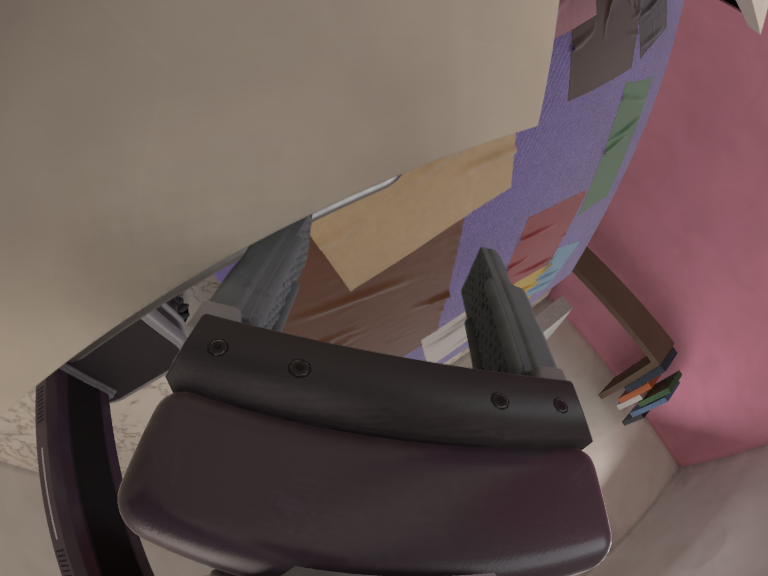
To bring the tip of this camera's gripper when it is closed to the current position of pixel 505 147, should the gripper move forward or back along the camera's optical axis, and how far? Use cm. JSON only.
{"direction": "forward", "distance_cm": 66.1}

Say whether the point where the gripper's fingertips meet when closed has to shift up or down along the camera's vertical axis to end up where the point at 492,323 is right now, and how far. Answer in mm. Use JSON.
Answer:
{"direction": "down", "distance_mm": 31}

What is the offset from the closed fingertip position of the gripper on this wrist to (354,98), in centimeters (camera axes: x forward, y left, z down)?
(-8.3, 1.1, -2.9)

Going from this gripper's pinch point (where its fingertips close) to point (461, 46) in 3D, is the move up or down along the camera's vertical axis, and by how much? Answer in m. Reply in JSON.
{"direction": "up", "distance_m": 0.049}

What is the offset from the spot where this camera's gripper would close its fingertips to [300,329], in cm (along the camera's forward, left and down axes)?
(79.7, 25.7, 14.4)

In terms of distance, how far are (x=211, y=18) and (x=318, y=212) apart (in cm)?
11.2

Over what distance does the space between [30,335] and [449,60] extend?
0.148m

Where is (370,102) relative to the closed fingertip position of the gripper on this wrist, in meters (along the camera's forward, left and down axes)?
(-0.080, 0.007, -0.029)

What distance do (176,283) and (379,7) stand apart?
8.9 centimetres

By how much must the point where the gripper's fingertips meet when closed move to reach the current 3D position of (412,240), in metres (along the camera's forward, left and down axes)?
(0.764, -0.078, -0.119)

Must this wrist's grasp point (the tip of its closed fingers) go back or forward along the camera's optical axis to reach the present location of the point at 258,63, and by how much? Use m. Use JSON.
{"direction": "back", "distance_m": 0.101}

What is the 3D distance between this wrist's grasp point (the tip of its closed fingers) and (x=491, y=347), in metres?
0.066

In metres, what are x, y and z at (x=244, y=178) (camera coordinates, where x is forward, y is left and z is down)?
(0.070, 0.034, -0.027)

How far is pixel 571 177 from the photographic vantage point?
1173 mm

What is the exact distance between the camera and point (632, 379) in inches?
92.04

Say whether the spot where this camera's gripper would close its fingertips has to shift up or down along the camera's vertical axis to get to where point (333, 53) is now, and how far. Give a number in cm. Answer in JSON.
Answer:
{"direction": "up", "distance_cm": 3.4}

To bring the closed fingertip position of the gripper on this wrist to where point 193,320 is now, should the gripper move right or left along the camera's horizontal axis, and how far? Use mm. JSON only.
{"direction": "left", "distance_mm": 53}

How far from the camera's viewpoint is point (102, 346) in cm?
56.8

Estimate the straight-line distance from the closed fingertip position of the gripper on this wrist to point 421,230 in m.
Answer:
0.772

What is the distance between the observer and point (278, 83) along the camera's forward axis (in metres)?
0.057
